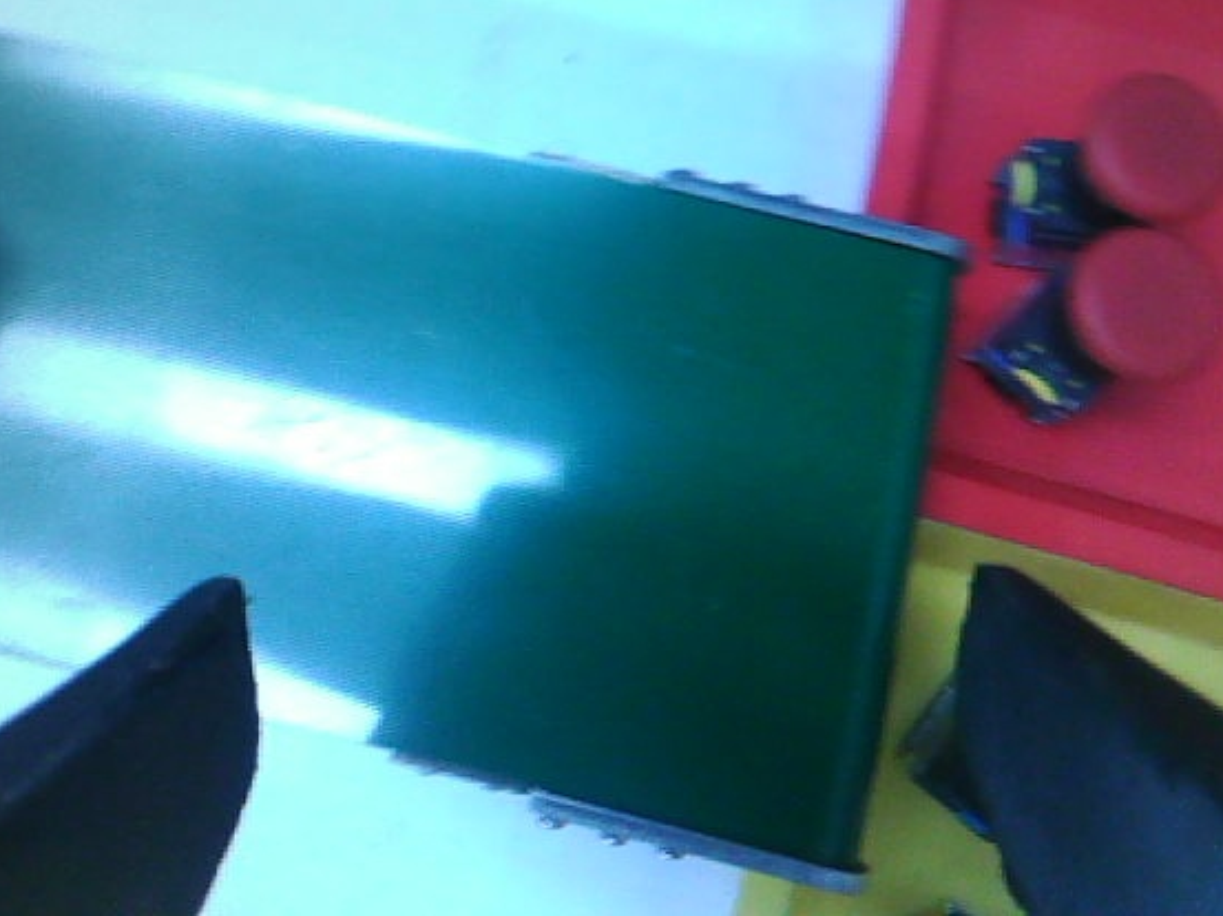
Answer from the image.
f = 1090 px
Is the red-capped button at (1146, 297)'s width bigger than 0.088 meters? no
